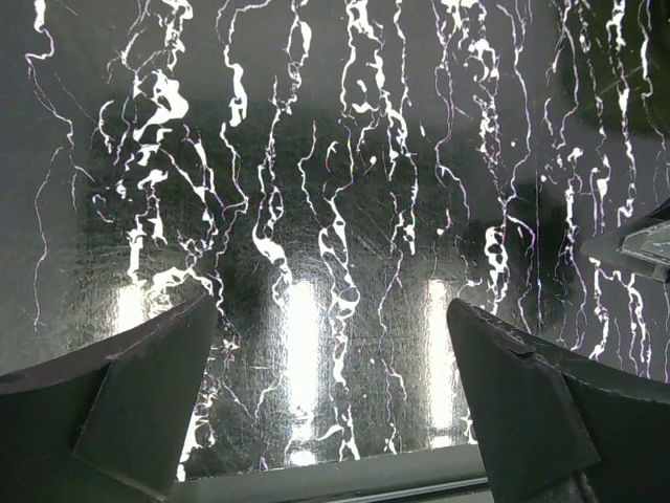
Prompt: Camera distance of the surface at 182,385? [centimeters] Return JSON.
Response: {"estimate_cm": 11.8}

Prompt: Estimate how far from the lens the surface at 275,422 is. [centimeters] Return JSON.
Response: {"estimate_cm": 32.3}

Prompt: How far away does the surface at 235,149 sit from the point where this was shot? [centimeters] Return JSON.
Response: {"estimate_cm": 32.8}

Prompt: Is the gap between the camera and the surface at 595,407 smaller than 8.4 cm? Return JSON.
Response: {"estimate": true}

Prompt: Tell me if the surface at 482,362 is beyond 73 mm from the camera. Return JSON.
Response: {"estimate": true}

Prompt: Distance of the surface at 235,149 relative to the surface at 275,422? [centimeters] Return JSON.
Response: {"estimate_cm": 22.1}

